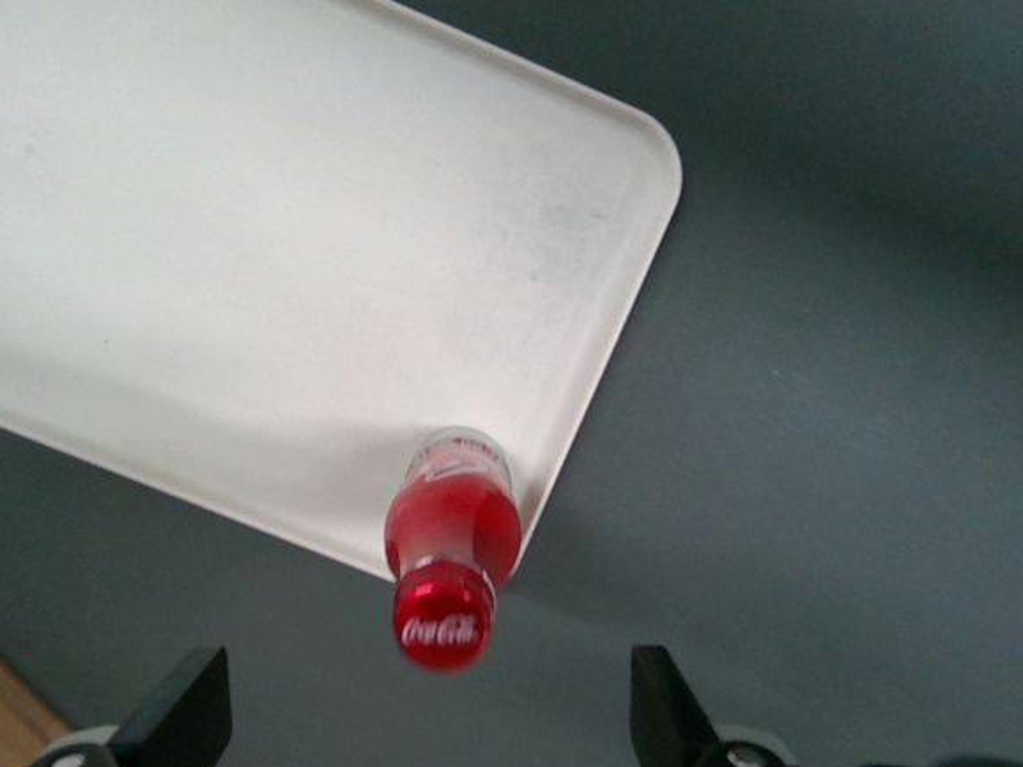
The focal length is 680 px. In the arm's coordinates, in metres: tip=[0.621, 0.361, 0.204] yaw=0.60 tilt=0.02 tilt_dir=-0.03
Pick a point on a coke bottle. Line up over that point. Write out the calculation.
Coke bottle: at (446, 567)
Going straight down, the gripper lands at: (430, 583)
Error right in the image ≈ 0.005 m
Error up in the image ≈ 0.002 m
Image right, in the arm's axes = (cos(yaw), sin(yaw)) = (cos(0.60), sin(0.60)) = (0.825, 0.565)
Image up, in the arm's axes = (-sin(yaw), cos(yaw)) = (-0.565, 0.825)
Move = error right * image right + error up * image up = 0.005 * (0.825, 0.565) + 0.002 * (-0.565, 0.825) = (0.003, 0.004) m
Goal = tip + move = (0.621, 0.361) + (0.003, 0.004) = (0.624, 0.365) m
Length of the move = sqrt(0.003^2 + 0.004^2) = 0.005 m
Already lined up (within 0.02 m)? 0.005 < 0.02, so yes
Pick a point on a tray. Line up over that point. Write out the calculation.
Tray: at (156, 231)
Going straight down, the gripper lands at: (430, 583)
Error right in the image ≈ -0.140 m
Error up in the image ≈ 0.127 m
Image right, in the arm's axes = (cos(yaw), sin(yaw)) = (cos(0.60), sin(0.60)) = (0.825, 0.565)
Image up, in the arm's axes = (-sin(yaw), cos(yaw)) = (-0.565, 0.825)
Move = error right * image right + error up * image up = -0.140 * (0.825, 0.565) + 0.127 * (-0.565, 0.825) = (-0.187, 0.026) m
Goal = tip + move = (0.621, 0.361) + (-0.187, 0.026) = (0.434, 0.387) m
Length of the move = sqrt((-0.187)^2 + 0.026^2) = 0.189 m
Already lined up (within 0.02 m)? 0.189 >= 0.02, so no
